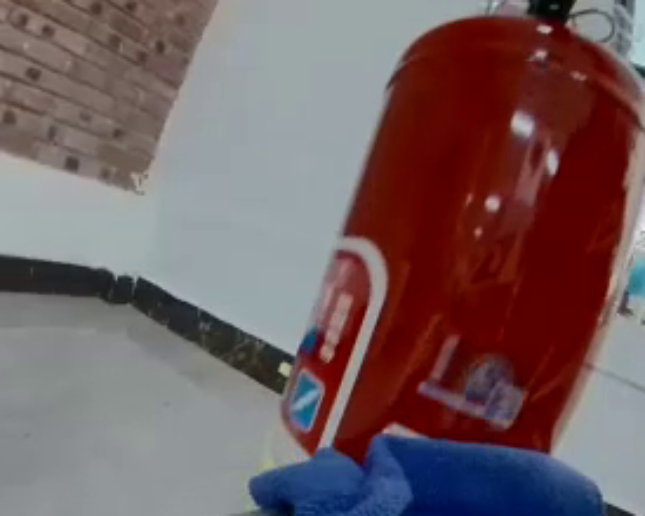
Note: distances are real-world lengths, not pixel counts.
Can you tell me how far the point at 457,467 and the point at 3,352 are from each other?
2.322 ft

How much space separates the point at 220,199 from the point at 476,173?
0.880 metres

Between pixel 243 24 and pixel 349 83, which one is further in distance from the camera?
pixel 243 24

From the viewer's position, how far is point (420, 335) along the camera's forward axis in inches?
4.14

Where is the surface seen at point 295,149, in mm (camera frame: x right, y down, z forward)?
(-63, -255, 843)

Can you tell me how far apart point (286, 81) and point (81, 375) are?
0.815 m

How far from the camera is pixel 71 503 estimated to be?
251 mm

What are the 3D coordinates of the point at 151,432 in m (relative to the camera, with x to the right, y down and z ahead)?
(-0.243, 0.235, 0.429)

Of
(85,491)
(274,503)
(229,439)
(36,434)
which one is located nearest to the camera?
(274,503)

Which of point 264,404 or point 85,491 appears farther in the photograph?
point 264,404

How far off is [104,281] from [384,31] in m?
0.995

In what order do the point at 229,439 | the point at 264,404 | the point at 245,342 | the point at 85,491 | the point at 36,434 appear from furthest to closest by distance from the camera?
the point at 245,342
the point at 264,404
the point at 229,439
the point at 36,434
the point at 85,491

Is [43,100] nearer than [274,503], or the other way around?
[274,503]

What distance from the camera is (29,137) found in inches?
30.69

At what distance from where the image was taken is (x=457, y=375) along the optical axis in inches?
3.90

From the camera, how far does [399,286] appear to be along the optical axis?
4.42 inches

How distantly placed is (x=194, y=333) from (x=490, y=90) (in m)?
0.877

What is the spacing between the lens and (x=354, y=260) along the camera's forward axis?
128mm

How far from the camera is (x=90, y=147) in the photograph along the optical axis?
93.1 cm

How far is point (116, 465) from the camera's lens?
334 mm

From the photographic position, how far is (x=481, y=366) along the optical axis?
9.8 centimetres

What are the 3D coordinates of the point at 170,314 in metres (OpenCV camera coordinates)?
(-0.412, 0.142, 0.915)

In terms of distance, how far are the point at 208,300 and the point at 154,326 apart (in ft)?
0.605
